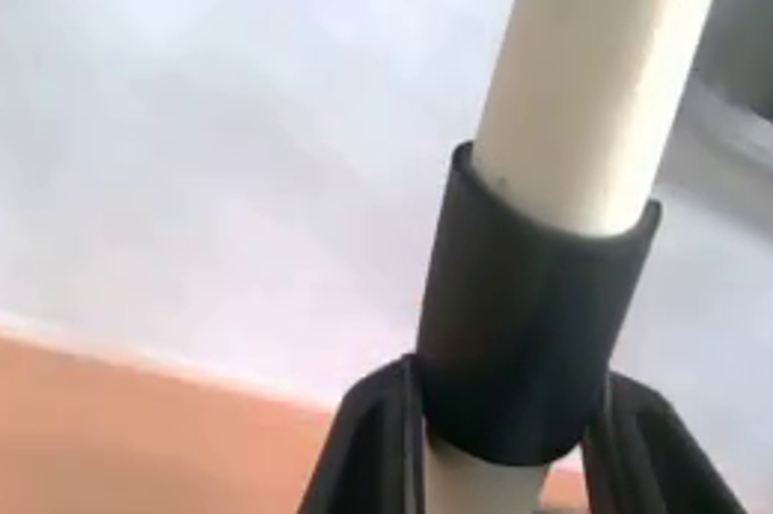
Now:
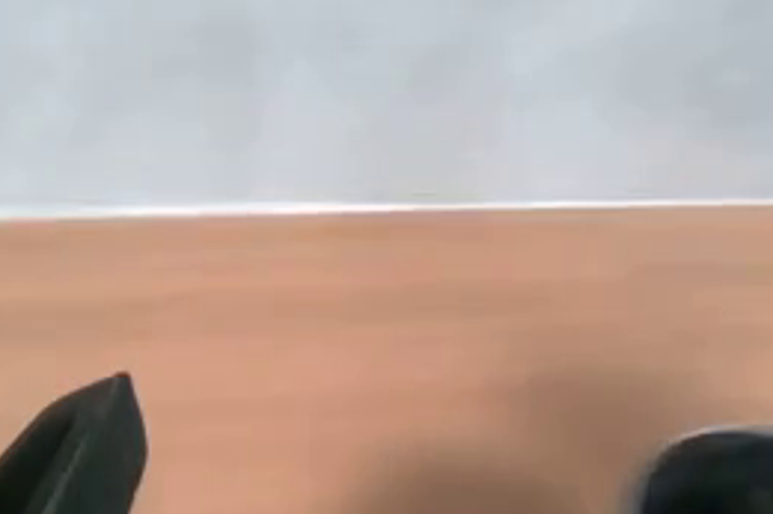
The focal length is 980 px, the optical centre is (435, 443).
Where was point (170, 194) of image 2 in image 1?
out of view
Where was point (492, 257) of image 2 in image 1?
[141, 416]
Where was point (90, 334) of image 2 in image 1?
out of view
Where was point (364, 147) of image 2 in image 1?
[24, 255]
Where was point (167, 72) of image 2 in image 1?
out of view
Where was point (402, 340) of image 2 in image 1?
[3, 498]
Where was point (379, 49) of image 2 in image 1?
[67, 160]
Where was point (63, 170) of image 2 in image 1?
out of view
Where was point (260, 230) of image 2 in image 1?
out of view
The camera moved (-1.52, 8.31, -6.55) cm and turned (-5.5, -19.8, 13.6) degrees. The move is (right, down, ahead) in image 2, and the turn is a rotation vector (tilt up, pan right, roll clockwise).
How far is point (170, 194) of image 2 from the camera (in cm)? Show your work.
In image 1: out of view, so can't triangulate
Depth ≈ 76.0 cm
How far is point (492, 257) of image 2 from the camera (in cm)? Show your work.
In image 1: (141, 416)
Lens distortion: small
Corrected for the turn = (141, 416) rotated by (5.5, 19.8, -13.6) degrees = (476, 352)
Disparity in y = 352 − 257 = 95 px
Pixels from centre = 352 − 443 = -91 px
Depth = (focal length × move down − pixels from centre × move ahead) ÷ disparity = (980 × 8.31 − (-91) × (-6.55)) ÷ 95 = (8143.8 − 596.05) ÷ 95 = 7547.75 ÷ 95 = 79.5 cm
